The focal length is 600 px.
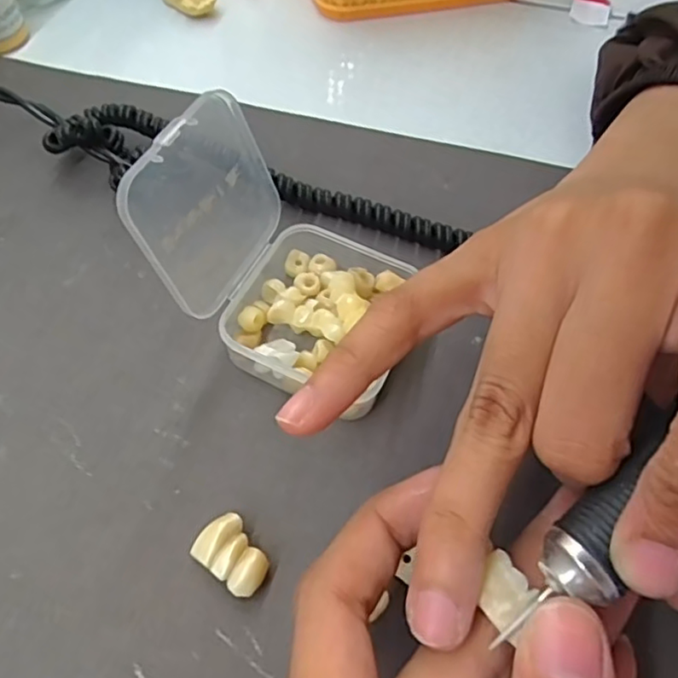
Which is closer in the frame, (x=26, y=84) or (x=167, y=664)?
(x=167, y=664)

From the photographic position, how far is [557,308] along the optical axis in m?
0.136

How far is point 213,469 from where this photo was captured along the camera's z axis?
186mm

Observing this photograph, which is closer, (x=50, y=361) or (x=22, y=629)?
(x=22, y=629)

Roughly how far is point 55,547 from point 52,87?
8.54 inches

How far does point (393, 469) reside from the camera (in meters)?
0.191

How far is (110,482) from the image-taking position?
0.182 m

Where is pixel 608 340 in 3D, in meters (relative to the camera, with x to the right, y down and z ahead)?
(0.054, -0.001, 0.126)

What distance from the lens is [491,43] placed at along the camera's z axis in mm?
306

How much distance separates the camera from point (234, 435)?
19.1 cm

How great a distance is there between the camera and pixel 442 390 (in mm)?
195

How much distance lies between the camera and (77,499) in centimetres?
17.8

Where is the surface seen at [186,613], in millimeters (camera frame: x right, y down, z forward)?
(-40, 69, 164)

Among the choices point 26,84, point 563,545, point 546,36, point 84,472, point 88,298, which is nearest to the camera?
point 563,545

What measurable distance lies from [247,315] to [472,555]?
104mm

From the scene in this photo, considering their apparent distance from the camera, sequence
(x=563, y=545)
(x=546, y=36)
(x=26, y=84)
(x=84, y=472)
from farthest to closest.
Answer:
(x=546, y=36) > (x=26, y=84) > (x=84, y=472) > (x=563, y=545)

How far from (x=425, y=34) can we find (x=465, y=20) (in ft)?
0.088

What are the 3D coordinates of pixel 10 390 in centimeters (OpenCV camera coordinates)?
(-10.7, 1.6, 19.5)

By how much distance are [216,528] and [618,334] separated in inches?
4.47

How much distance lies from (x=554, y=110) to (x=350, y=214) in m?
0.125

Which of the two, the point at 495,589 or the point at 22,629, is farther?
the point at 22,629

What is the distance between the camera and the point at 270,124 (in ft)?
0.867

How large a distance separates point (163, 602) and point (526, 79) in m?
0.275
